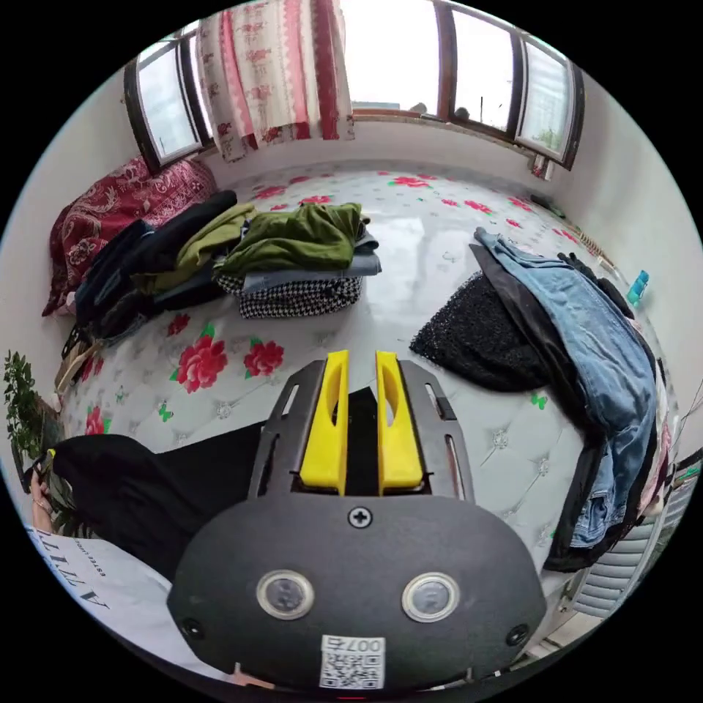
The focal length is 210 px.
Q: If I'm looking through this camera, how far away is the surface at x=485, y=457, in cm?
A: Somewhere near 25.9cm.
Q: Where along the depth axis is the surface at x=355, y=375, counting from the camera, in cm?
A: Approximately 33.7cm.
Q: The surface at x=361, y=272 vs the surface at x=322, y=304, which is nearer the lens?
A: The surface at x=361, y=272, I think.
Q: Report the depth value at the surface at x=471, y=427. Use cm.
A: 28.3cm.
